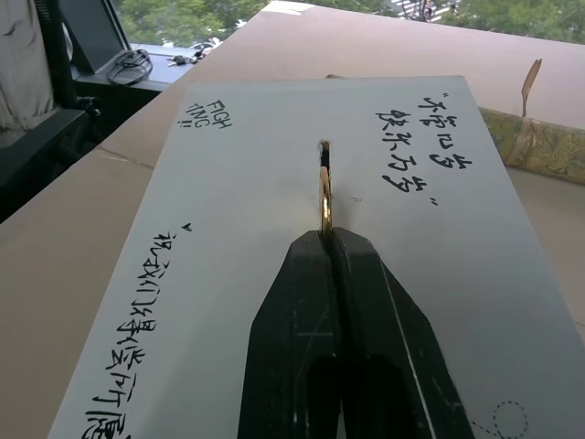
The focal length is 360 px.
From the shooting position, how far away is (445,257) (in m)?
0.10

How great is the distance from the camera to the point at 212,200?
129 mm

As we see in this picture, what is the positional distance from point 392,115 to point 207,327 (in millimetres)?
110

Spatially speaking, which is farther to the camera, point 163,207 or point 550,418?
point 163,207

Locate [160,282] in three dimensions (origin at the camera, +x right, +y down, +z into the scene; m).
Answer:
(-0.039, 0.019, 0.109)

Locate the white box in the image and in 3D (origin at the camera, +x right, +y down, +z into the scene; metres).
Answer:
(229, 230), at (-0.020, 0.004, 0.119)

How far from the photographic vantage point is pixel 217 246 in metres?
0.12

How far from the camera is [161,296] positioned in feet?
0.34

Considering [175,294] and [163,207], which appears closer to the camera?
[175,294]

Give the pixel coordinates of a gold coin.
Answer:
(323,203)

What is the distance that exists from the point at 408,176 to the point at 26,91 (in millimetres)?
715

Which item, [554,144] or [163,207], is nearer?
[163,207]

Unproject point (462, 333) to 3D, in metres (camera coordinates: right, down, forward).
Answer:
(0.042, 0.028, 0.086)

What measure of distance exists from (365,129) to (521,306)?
8.5cm

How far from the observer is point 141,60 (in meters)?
0.95

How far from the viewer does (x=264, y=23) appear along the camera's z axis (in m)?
0.56

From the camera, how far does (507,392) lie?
0.257 feet

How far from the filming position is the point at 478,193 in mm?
113
